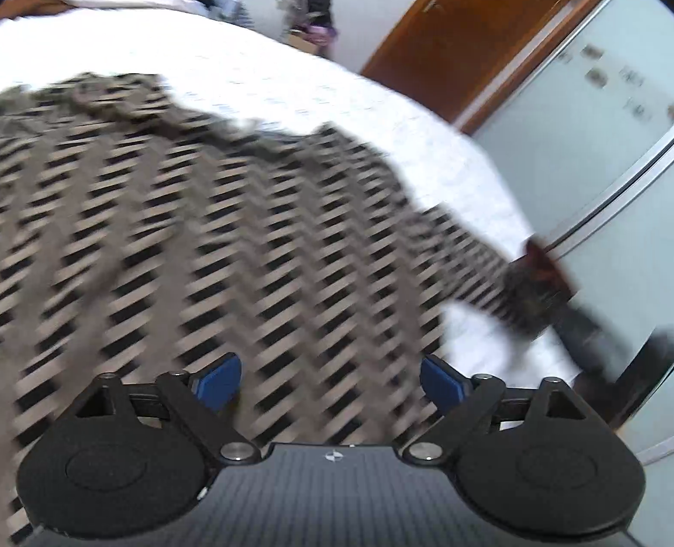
Depth reading at the surface at (169, 228)? I need it in cm.
19.7cm

Check if the surface at (469, 363) is closer to camera than the surface at (533, 198). Write 1 for yes and 0 for no.
1

What's the range from the camera to the surface at (119, 186)? I need it in cm.
19.3cm

is the surface at (81, 302) closer than 7cm to the camera
Write 1 for yes and 0 for no.
0

